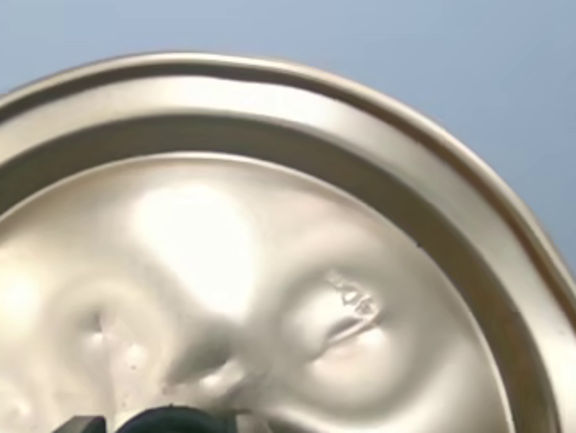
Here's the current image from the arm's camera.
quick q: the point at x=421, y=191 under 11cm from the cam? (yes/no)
no
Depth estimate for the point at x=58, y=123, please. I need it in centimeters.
The depth is 15.3cm.
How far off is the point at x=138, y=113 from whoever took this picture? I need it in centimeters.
It's roughly 15.4cm from the lens.
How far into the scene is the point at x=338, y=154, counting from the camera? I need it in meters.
It's about 0.155m away.
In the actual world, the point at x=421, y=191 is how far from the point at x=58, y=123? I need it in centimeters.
roughly 8.5cm
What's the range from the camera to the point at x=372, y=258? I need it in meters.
Maybe 0.153m.
